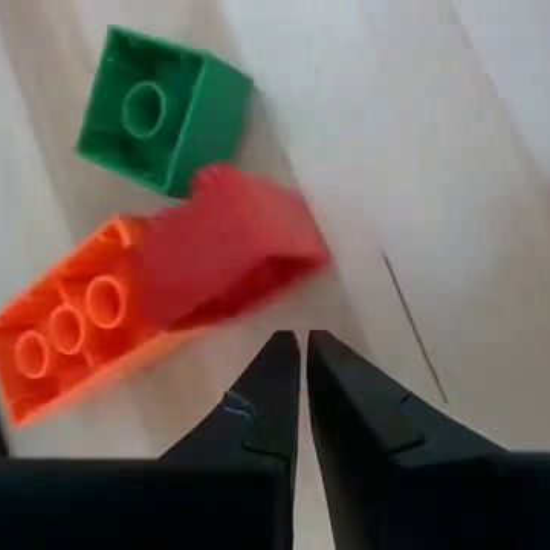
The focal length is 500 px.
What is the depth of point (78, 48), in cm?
15.8
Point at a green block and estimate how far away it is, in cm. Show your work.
Location: (161, 110)
Endpoints: (90, 96), (240, 137)
Apparent size = sqrt((240 - 90)^2 + (137 - 96)^2) = 156 px
Real size: about 3.8 cm
Distance from the camera = focal length * real size / apparent size = 500 * 3.8 / 156 = 12.2 cm
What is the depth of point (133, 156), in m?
0.125
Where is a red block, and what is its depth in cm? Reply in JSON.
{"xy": [232, 246], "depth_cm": 10.4}
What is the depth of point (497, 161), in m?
0.101
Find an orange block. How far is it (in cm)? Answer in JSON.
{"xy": [69, 327], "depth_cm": 13.4}
